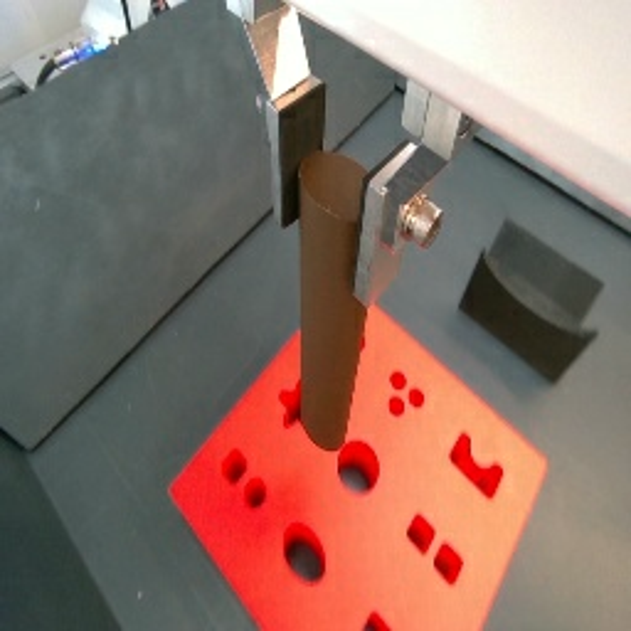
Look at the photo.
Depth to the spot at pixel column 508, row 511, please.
about 12.2 inches
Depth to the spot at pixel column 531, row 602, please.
about 12.8 inches
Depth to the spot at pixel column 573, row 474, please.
about 14.7 inches
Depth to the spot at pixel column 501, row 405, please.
about 15.9 inches
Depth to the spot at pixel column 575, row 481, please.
about 14.6 inches
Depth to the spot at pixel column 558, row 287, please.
about 17.8 inches
